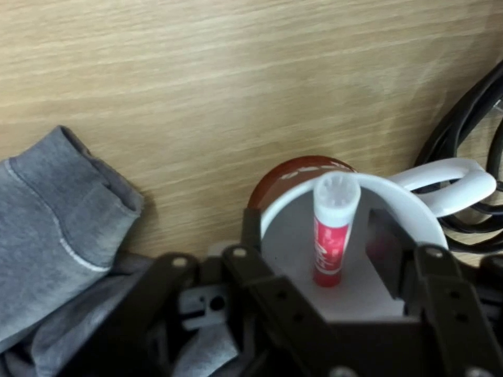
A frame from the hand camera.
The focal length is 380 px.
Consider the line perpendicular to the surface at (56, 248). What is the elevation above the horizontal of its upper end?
67 degrees
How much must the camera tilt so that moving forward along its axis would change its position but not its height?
80 degrees
